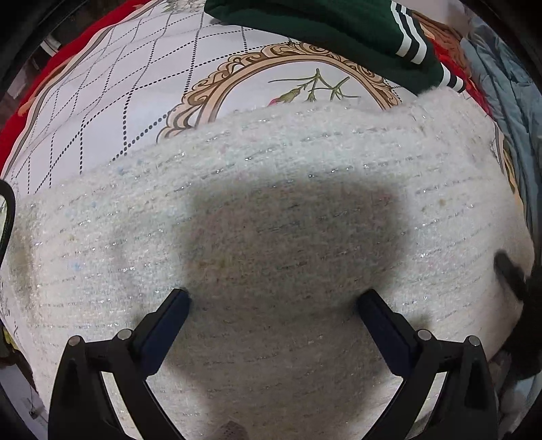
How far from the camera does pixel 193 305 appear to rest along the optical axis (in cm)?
10.2

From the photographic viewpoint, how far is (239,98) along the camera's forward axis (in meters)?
0.15

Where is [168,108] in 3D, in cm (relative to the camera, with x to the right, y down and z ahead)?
(-9.2, -10.7, 14.3)

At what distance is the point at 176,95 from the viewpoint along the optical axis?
0.14m

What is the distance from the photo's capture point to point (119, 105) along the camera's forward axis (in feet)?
0.46

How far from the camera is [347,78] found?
0.539ft

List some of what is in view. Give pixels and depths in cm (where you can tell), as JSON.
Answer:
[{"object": "bedspread medallion", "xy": [287, 78]}, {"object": "patterned bedspread", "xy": [112, 112], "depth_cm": 13.7}]

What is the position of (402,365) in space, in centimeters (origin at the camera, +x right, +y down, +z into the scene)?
(4.7, 4.9, 5.2)

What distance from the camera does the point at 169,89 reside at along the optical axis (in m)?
0.15

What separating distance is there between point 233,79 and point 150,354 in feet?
0.68

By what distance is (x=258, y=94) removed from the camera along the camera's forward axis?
0.495 ft

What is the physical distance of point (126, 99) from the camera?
14.1cm
